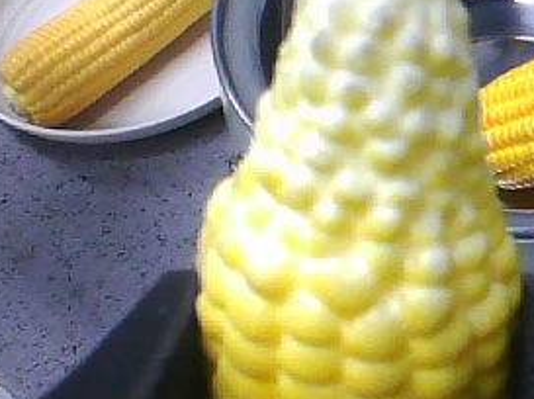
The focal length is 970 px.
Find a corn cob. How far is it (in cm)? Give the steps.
Position in the image: (358, 255)
Endpoints: (200, 253), (516, 259)
Span in pixels = √((516 − 200)² + (259 − 253)²) = 316 px
Actual span ≈ 3.5 cm
Distance from the camera = focal length × actual span ÷ span in pixels = 970 × 3.5 ÷ 316 = 10.7 cm
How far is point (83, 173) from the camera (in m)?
0.511
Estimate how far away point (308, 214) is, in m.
0.099
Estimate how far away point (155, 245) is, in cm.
47.4
